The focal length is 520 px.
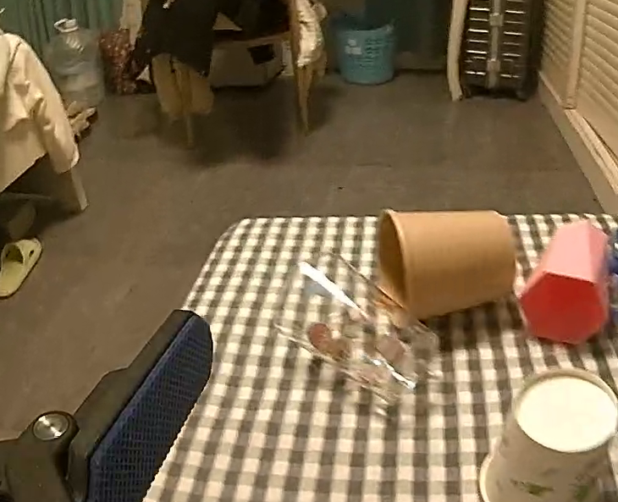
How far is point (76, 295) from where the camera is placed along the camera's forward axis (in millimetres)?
1256

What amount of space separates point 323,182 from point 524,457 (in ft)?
4.862

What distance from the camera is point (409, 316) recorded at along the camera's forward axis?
338 millimetres

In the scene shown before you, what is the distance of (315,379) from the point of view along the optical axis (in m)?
0.361

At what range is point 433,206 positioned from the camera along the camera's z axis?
1495mm

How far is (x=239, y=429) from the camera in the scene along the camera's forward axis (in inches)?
12.96

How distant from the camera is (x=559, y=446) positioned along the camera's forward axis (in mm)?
205

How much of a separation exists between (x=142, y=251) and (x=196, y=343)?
1.365 m

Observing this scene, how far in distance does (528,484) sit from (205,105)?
1.919 metres

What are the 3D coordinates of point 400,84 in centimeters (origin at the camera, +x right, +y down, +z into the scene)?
(42.5, -79.8, 238.1)

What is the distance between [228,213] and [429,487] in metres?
1.314

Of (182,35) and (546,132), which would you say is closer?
(182,35)

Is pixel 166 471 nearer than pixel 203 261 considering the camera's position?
Yes

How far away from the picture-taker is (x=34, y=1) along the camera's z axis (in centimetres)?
292.3

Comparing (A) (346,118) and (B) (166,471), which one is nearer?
(B) (166,471)

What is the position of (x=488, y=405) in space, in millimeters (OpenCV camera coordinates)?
(113, 105, 320)

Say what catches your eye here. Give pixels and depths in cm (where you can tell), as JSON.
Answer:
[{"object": "brown paper cup", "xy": [449, 272], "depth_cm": 35.1}, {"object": "pink faceted cup", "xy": [565, 295], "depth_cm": 33.1}, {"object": "clear glass", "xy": [360, 339]}]

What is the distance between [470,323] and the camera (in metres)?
0.386
